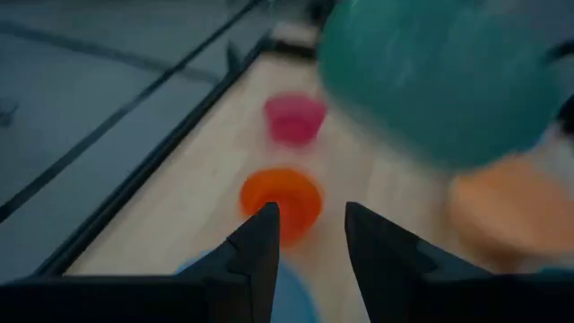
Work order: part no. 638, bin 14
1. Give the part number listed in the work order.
Part no. 638
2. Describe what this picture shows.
A blurry, dim view past dark gripper fingers shows several colourful, rounded bowl-like objects in pink, orange, blue and teal on a pale wooden surface.
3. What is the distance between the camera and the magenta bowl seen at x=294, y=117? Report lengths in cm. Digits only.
59.1
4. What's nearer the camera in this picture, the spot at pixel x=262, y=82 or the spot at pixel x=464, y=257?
spot at pixel x=464, y=257
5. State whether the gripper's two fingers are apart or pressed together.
Apart
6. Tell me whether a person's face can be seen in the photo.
No, there is no face in view.
